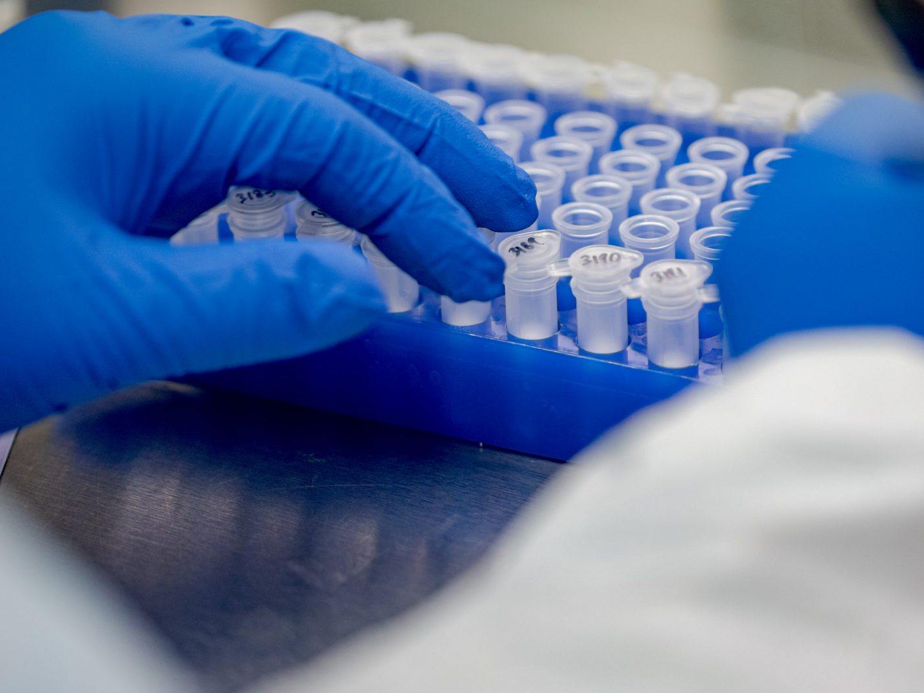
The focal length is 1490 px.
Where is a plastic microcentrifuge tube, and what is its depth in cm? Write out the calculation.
Pixel: (530, 285)
Opposite edges: (529, 232), (533, 339)
Size in pixels = sqrt((533 - 529)^2 + (339 - 232)^2) = 107 px
Physical size: about 2.2 cm
Distance from the camera = focal length * physical size / size in pixels = 1490 * 2.2 / 107 = 30.6 cm
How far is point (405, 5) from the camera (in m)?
0.425
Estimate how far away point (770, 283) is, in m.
0.249
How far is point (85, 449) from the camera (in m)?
0.300
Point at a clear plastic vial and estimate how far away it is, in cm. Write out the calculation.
Pixel: (599, 294)
Opposite edges: (597, 245), (605, 354)
Size in pixels = sqrt((605 - 597)^2 + (354 - 245)^2) = 109 px
Physical size: about 2.2 cm
Distance from the camera = focal length * physical size / size in pixels = 1490 * 2.2 / 109 = 30.1 cm
